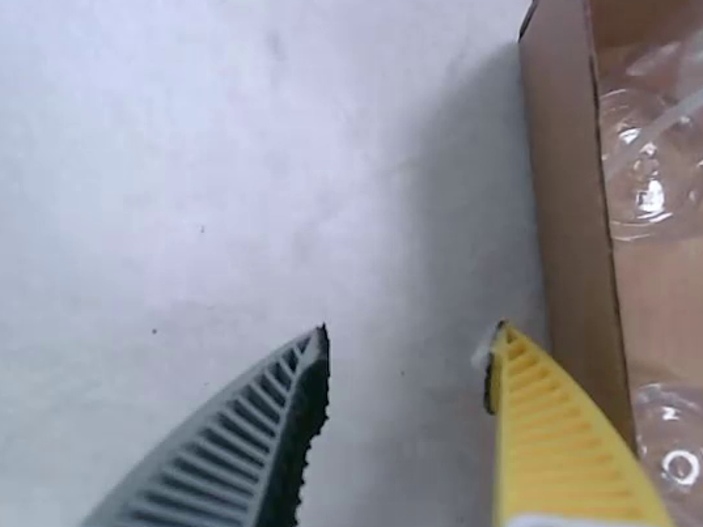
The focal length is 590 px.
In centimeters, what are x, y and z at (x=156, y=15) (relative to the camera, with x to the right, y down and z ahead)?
(-5.2, -6.7, 16.0)

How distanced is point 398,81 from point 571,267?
0.068 meters

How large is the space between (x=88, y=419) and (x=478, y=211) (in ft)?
0.382

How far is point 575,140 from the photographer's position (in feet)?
0.391

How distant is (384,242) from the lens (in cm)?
15.9

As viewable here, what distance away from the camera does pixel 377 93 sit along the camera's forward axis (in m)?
0.159

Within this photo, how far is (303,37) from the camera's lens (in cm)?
16.0

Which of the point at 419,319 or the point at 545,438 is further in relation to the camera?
the point at 419,319

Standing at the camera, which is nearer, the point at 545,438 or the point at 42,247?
the point at 545,438

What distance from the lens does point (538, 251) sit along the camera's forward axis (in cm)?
15.8

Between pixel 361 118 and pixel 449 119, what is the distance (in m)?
0.024

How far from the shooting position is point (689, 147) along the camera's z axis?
154 mm

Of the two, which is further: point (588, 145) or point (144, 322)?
point (144, 322)

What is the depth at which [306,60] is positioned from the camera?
0.160 m

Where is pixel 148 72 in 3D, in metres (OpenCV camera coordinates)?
(-0.054, -0.051, 0.160)

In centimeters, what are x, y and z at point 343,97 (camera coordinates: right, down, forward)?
(-0.2, -4.5, 15.9)

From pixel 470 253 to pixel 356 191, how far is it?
35 millimetres

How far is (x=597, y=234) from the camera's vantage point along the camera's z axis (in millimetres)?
111

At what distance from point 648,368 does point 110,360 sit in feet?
0.456

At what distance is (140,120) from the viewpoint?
16.0 cm

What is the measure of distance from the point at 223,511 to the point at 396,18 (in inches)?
5.11
